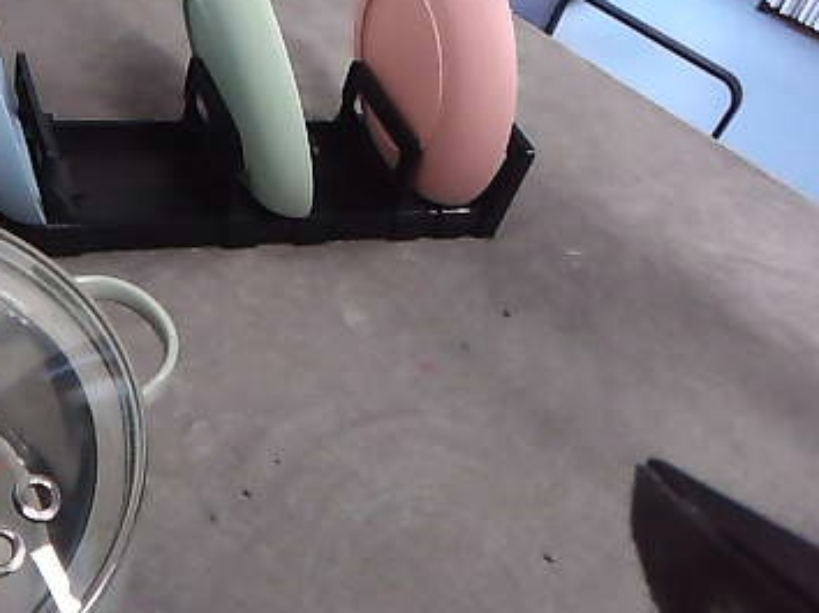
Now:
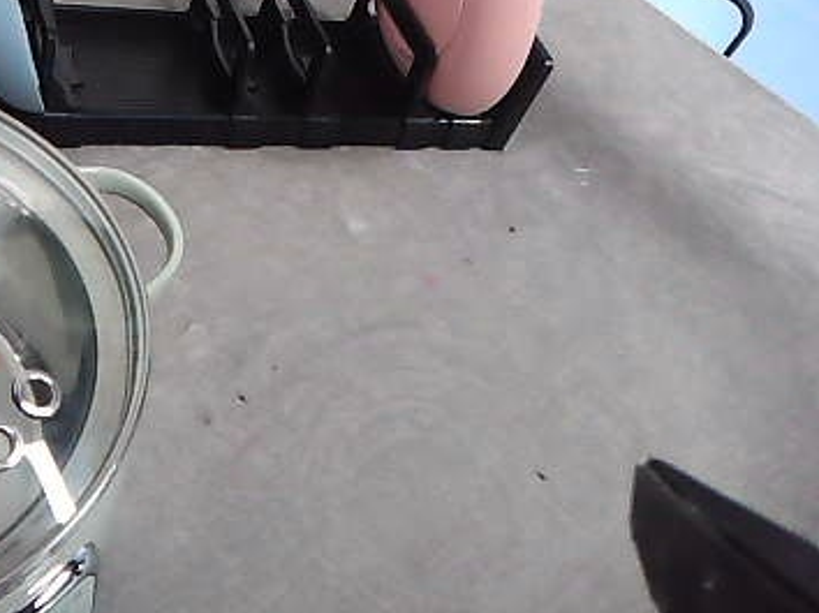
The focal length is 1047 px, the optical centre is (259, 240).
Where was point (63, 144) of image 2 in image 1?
[64, 253]
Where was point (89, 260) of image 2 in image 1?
[86, 365]
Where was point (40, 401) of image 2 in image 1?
[42, 505]
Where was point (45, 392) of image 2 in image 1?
[46, 495]
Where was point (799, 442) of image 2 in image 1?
[806, 512]
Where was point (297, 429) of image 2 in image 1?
[302, 522]
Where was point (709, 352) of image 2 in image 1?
[709, 426]
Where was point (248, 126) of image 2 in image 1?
[243, 226]
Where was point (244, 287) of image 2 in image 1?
[244, 384]
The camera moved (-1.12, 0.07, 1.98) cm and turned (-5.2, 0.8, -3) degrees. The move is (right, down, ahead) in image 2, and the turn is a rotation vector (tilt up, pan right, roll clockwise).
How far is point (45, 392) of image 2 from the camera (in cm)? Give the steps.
Match in image 1: (46, 495)
Lens distortion: small
With the camera's turn undone = (46, 495) rotated by (5.2, -0.8, 3) degrees = (24, 385)
Disparity in x = 24 - 45 = -21 px
Pixels from centre = 24 - 259 = -235 px
Depth = (focal length * move right - pixels from centre * move ahead) / disparity = (1047 * (-1.12) - (-235) * 1.98) / (-21) = (-1172.64 - (-465.3)) / (-21) = -707.34 / (-21) = 33.7 cm
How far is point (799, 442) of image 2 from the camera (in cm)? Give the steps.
Match in image 1: (806, 512)
Lens distortion: small
With the camera's turn undone = (806, 512) rotated by (5.2, -0.8, 3) degrees = (765, 438)
Disparity in x = 765 - 799 = -34 px
Pixels from centre = 765 - 259 = 506 px
Depth = (focal length * move right - pixels from centre * move ahead) / disparity = (1047 * (-1.12) - 506 * 1.98) / (-34) = (-1172.64 - 1001.88) / (-34) = -2174.52 / (-34) = 64.0 cm
